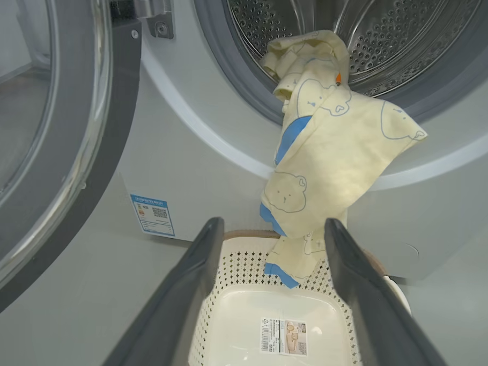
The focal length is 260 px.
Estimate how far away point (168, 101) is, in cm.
31.9
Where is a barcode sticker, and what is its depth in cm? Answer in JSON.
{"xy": [284, 331], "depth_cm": 44.8}
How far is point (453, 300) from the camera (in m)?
0.53
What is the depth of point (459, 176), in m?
0.34
